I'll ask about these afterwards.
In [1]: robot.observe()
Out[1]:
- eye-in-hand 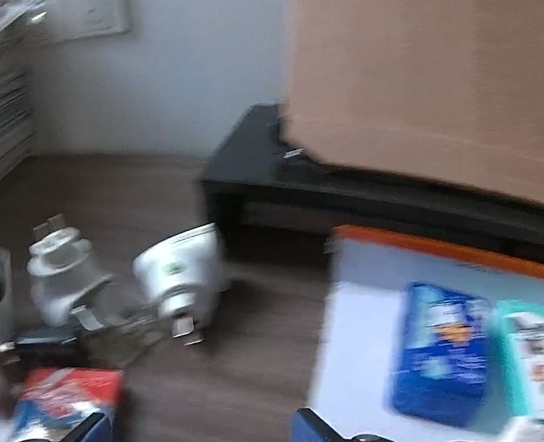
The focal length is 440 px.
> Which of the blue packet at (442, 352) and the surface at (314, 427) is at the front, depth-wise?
surface at (314, 427)
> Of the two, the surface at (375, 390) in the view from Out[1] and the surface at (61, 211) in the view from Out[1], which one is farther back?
surface at (61, 211) in the view from Out[1]
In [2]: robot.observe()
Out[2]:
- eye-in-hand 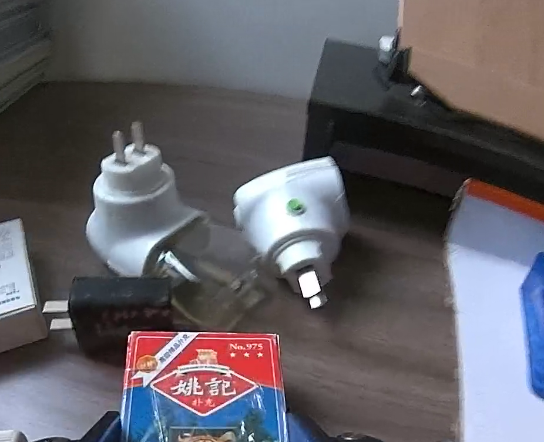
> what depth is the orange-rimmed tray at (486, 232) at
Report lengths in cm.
27.1
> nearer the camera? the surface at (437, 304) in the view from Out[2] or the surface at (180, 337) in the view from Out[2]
surface at (180, 337) in the view from Out[2]
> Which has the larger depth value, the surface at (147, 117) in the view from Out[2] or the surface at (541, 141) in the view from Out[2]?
surface at (147, 117) in the view from Out[2]
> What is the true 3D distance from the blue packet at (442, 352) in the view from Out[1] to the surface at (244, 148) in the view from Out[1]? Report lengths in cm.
22.6
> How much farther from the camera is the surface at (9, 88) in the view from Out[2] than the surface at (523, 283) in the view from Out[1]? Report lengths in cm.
12.2
